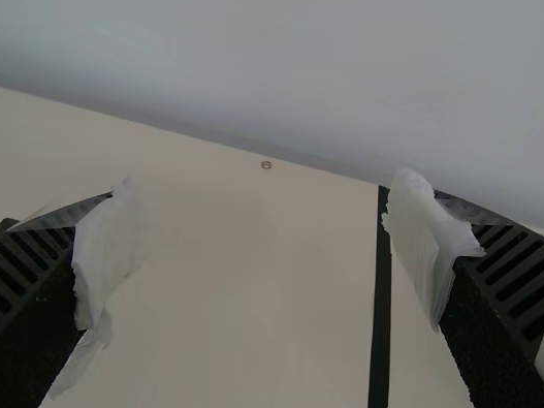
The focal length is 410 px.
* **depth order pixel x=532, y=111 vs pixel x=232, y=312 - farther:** pixel x=532, y=111
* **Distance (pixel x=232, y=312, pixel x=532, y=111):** 44.0 cm
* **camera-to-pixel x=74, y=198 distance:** 47.8 cm
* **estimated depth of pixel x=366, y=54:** 48.5 cm
